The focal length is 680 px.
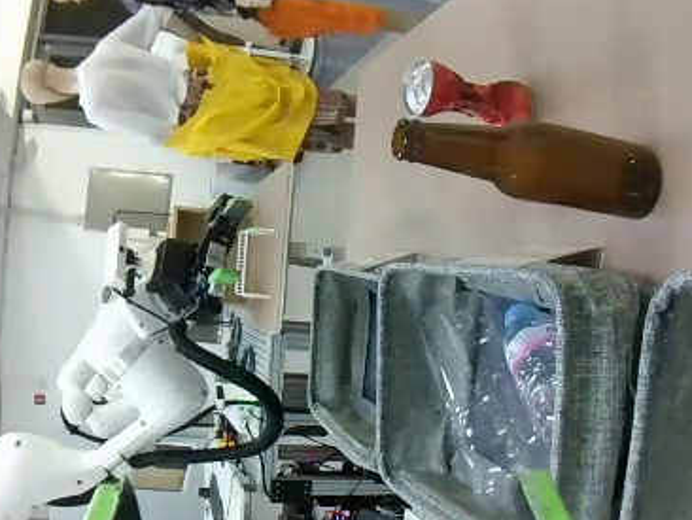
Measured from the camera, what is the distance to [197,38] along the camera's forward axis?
2581 mm

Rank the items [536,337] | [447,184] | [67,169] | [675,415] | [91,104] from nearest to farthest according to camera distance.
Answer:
[675,415]
[536,337]
[447,184]
[91,104]
[67,169]

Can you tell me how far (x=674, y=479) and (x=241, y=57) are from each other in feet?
7.83

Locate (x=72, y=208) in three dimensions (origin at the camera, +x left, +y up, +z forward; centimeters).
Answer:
(248.9, 49.6, 589.9)

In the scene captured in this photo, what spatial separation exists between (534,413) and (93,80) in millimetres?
2263

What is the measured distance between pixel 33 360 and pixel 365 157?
551.5cm

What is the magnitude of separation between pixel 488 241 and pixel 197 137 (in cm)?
189.8

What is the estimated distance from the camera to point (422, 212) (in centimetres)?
85.6

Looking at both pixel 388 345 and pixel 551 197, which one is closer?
pixel 551 197

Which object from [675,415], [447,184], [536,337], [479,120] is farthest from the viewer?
[447,184]

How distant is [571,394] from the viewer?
0.41 m

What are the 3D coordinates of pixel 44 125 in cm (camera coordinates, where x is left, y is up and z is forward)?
(279.6, 129.7, 588.4)

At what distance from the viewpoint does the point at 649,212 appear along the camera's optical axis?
45.6 cm

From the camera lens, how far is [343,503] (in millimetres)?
2493

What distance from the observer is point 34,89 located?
2.34m

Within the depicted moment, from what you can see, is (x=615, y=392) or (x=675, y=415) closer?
(x=675, y=415)

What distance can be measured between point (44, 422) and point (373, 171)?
18.454 ft

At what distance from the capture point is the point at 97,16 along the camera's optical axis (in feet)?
19.07

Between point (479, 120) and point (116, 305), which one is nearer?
point (479, 120)

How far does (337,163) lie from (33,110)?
443.0 cm

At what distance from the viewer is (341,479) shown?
2520 millimetres

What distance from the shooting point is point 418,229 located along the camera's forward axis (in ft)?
2.82

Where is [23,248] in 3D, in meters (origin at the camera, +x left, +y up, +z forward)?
(2.920, 0.139, 5.731)
